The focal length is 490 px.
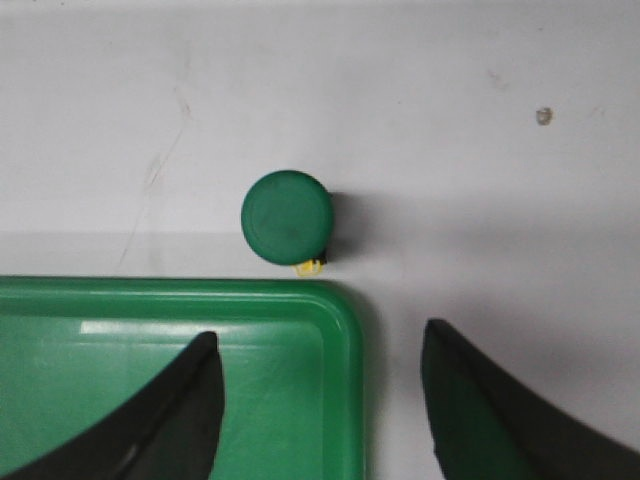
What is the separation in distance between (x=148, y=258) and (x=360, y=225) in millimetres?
120

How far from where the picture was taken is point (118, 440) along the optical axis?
7.1 centimetres

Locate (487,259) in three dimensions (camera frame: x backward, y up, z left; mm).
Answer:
(-269, -17, -93)

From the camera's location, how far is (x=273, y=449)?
267mm

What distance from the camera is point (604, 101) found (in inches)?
10.68

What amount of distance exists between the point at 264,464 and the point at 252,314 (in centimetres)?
8.0

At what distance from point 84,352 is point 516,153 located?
0.264 metres

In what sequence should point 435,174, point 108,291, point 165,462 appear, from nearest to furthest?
point 165,462
point 108,291
point 435,174

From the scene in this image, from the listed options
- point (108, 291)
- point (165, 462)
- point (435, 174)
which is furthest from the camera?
point (435, 174)

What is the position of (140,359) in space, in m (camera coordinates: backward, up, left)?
(-0.276, -0.073, 0.098)

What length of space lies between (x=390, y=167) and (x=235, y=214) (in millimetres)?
91

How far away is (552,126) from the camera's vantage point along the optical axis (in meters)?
0.272

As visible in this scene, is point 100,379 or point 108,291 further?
point 100,379

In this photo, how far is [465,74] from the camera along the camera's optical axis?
0.278m

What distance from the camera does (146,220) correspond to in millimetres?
280

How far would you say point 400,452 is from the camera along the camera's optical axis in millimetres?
264

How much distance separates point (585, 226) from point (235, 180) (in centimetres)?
19.3

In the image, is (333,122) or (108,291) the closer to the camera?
(108,291)

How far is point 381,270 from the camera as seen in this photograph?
271 mm

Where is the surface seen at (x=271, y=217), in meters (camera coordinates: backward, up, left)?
(-0.200, 0.004, 0.018)

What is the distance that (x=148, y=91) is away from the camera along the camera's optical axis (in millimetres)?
289

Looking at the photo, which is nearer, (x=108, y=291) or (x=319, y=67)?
(x=108, y=291)

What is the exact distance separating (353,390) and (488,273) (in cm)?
9.6
